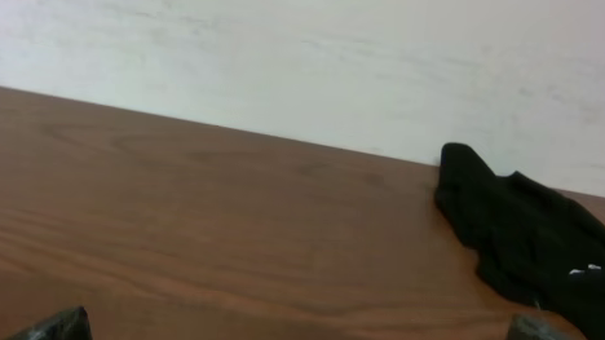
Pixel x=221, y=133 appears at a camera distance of 24 in.
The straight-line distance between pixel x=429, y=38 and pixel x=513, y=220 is 10 in.
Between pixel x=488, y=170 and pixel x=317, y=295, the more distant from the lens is pixel x=488, y=170.
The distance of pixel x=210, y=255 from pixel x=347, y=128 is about 12 in.
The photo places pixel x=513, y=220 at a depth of 18 in.
